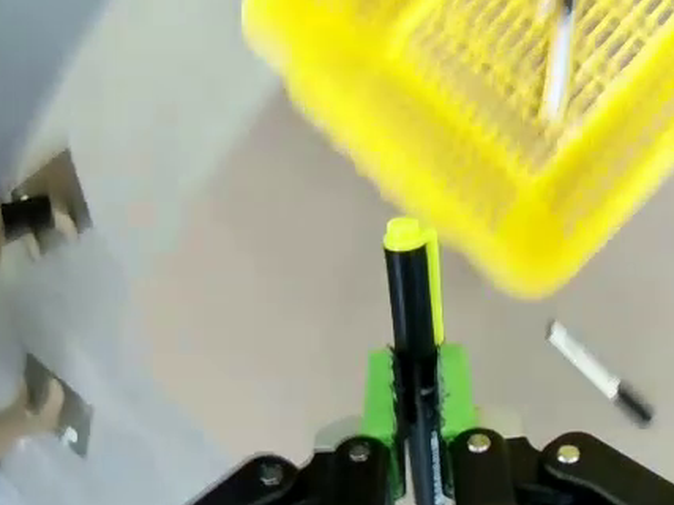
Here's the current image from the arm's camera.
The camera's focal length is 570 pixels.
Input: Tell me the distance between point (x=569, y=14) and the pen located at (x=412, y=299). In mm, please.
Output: 399
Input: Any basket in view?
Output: Yes
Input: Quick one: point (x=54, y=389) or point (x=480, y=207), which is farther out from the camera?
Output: point (x=54, y=389)
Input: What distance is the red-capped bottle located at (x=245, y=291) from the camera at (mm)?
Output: Not found
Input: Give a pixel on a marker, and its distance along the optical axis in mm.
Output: (x=600, y=370), 476 millimeters
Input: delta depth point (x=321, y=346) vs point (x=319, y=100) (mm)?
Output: 240
